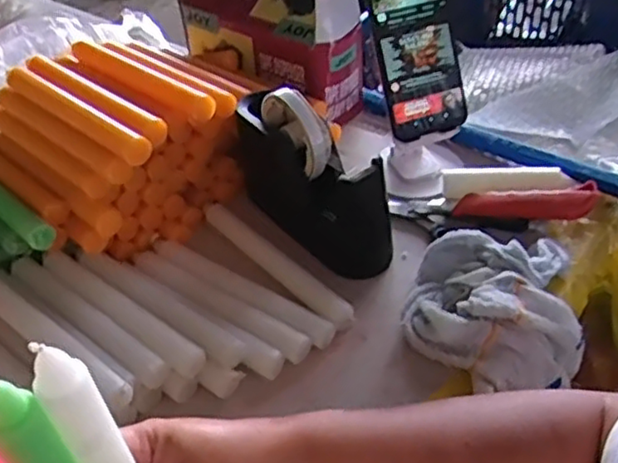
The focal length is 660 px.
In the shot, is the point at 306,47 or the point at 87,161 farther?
the point at 306,47

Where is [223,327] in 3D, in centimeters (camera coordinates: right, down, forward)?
(-6.5, 7.3, 50.8)

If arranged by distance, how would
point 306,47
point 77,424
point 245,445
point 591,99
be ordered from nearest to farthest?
1. point 77,424
2. point 245,445
3. point 306,47
4. point 591,99

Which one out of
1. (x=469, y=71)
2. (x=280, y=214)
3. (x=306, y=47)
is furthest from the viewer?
(x=469, y=71)

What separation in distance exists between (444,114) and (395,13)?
4.02 inches

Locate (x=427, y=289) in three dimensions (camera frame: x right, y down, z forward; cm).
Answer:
(9.6, 4.8, 53.7)

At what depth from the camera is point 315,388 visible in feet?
1.63

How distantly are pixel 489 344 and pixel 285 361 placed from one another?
0.15 meters

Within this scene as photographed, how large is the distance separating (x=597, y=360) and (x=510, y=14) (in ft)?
2.15

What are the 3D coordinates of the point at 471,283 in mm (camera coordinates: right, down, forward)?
(129, 41, 525)

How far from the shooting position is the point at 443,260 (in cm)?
54.9

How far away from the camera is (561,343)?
0.52 metres

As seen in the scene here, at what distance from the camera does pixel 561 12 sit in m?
1.01

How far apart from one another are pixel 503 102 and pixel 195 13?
1.257 ft

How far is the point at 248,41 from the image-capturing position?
75.0 cm

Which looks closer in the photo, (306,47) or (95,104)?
(95,104)

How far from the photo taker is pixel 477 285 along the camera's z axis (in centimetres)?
52.3

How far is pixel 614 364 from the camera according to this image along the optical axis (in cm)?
61.6

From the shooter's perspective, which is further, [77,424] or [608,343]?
[608,343]

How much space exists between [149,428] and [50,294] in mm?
239

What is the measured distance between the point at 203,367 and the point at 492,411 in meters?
0.21

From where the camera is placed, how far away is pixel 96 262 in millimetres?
574

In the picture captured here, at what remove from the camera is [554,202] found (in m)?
0.58
